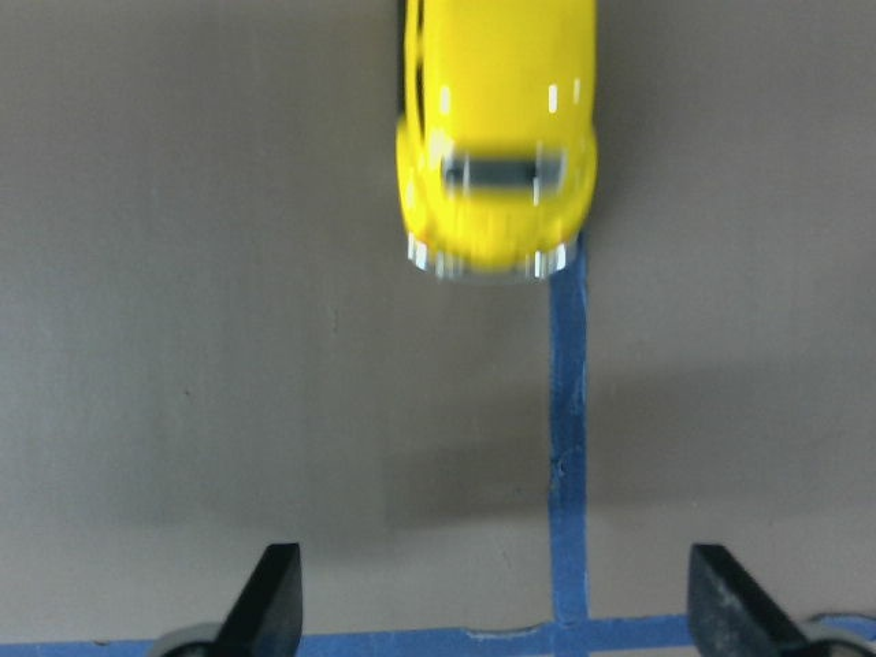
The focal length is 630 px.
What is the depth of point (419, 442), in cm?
17.2
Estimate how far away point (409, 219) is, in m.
0.14
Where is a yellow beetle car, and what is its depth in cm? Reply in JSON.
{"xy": [497, 85], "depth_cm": 12.6}
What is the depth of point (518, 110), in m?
0.13
